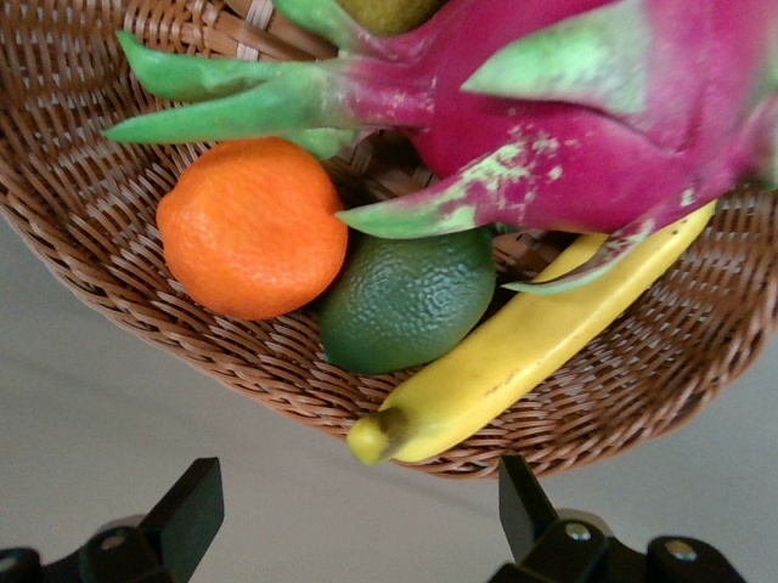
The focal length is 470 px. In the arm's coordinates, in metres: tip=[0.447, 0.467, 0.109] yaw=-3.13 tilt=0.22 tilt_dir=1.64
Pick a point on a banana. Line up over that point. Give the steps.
Banana: at (535, 346)
Going straight down, the gripper lands at: (366, 376)
Gap right in the image ≈ 0.072 m
Gap up in the image ≈ 0.024 m
Image right, in the arm's axes = (cos(yaw), sin(yaw)) = (cos(-3.13), sin(-3.13)) = (-1.000, -0.012)
Image up, in the arm's axes = (-sin(yaw), cos(yaw)) = (0.012, -1.000)
Move = gap right * image right + gap up * image up = 0.072 * (-1.000, -0.012) + 0.024 * (0.012, -1.000) = (-0.072, -0.025) m
New position = tip + move = (0.447, 0.467) + (-0.072, -0.025) = (0.375, 0.442) m
Length of the move = sqrt((-0.072)^2 + (-0.025)^2) = 0.076 m
Lined up to begin with (within 0.02 m)? 0.076 >= 0.02, so no
